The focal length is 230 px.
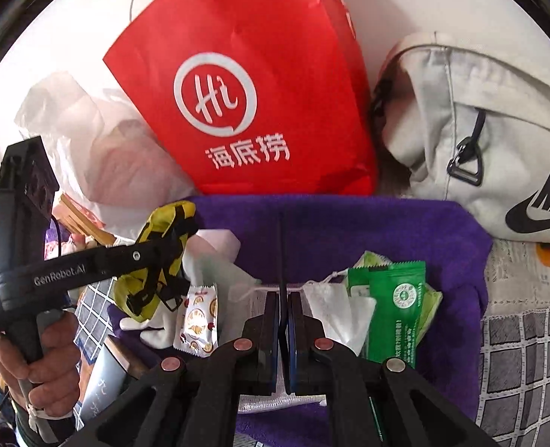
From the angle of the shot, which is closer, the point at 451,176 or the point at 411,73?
the point at 411,73

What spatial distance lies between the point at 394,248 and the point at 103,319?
422mm

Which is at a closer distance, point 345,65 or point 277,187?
point 345,65

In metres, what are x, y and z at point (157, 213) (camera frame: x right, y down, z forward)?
(-0.104, -0.010, 0.186)

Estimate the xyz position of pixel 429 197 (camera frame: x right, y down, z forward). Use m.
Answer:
(0.140, -0.026, 0.176)

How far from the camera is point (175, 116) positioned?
20.5cm

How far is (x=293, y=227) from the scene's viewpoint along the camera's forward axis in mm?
240

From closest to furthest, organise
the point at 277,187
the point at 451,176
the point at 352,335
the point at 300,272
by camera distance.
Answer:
the point at 352,335
the point at 451,176
the point at 300,272
the point at 277,187

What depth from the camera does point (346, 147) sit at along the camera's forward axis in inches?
7.01

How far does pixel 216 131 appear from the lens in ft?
0.678

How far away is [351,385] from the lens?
5.0 centimetres

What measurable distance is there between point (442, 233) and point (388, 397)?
0.155 m

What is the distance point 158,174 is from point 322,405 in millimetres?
324

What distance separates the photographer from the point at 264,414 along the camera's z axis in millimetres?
120

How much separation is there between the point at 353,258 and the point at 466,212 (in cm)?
11.1

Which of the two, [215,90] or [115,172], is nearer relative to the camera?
[215,90]

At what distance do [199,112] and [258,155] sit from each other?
0.072 meters

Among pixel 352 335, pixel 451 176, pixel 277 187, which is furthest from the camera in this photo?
pixel 277 187

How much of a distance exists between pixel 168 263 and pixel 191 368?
0.346ft

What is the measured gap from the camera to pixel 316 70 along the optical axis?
13.5cm

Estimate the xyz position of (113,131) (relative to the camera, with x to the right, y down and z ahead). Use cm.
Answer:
(-23.3, -13.6, 25.4)

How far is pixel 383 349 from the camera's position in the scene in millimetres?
116

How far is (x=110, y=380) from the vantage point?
132 millimetres
